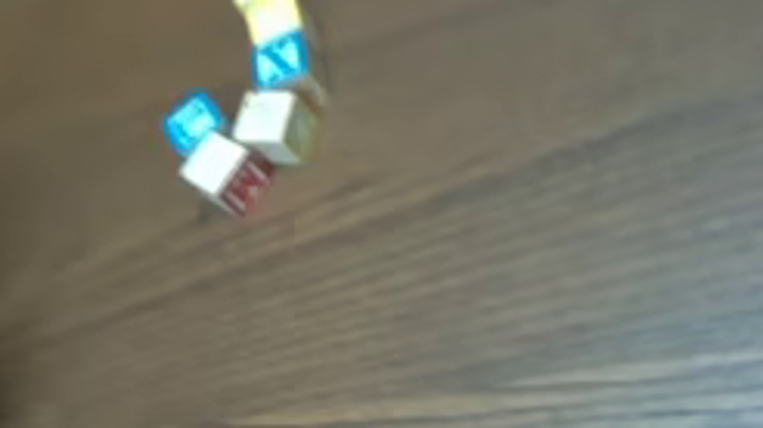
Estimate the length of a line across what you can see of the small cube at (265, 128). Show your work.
Actual size ≈ 4.6 cm
Edge pixels: (234, 128), (317, 128)
Size in the image = 317 - 234 = 83 px
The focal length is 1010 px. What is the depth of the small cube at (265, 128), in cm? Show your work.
Distance from the camera = focal length · actual size / size in the image = 1010 · 4.6 / 83 = 56.0 cm
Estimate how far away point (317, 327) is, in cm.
50.0
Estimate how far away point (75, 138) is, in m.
0.656
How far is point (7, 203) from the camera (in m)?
0.658
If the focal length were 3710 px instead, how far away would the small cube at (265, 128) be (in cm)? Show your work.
Distance from the camera = focal length · actual size / size in the image = 3710 · 4.6 / 83 = 205.6 cm
